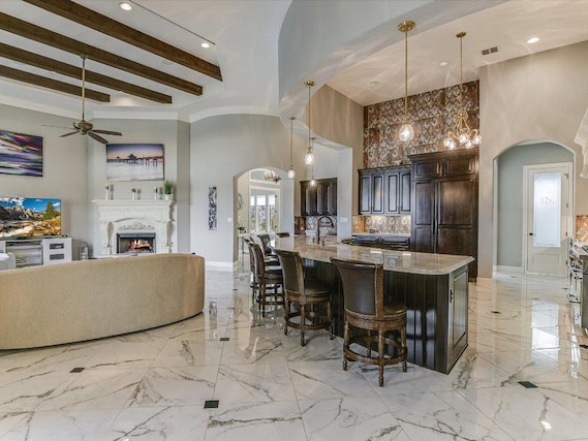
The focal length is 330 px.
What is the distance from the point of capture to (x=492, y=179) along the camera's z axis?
6.31 meters

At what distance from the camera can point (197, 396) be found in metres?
2.41

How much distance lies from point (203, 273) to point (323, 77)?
2.93 meters

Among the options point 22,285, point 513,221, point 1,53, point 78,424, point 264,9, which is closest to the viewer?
point 78,424

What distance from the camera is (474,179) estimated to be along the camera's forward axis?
6439mm

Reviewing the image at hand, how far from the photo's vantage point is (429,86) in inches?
281

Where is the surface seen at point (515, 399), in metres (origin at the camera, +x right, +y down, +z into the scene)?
(1.60, 1.30, 2.45)

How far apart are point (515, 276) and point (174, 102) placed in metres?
8.84

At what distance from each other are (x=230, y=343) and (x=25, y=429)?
1.76 metres

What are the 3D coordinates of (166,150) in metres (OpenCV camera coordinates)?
(-3.36, -1.85, 8.55)

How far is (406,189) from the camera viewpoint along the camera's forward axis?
740cm

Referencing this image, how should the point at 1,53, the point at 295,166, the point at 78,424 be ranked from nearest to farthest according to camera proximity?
the point at 78,424
the point at 1,53
the point at 295,166

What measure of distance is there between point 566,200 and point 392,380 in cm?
669

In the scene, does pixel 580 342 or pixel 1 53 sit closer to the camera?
pixel 580 342

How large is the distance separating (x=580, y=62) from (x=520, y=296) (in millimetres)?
3985

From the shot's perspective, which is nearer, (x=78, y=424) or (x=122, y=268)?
(x=78, y=424)

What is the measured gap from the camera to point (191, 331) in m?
3.81

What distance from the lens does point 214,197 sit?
8.50 m

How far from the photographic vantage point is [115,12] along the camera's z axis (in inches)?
179

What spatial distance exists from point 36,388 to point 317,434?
2.19 meters

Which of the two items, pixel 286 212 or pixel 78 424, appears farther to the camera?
pixel 286 212

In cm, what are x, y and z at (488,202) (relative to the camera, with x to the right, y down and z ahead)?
(363, -33, 632)

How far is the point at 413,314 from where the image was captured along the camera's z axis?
2.96m
